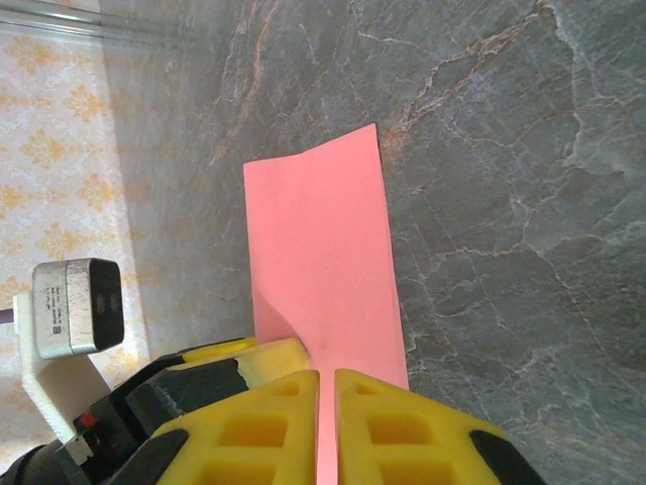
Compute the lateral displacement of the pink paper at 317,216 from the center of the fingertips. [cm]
Just about 0.5 centimetres left.

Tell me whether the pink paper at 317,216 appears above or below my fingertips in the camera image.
In the camera image, the pink paper at 317,216 is above the fingertips.

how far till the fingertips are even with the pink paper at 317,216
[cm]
About 10.5 centimetres along the axis.

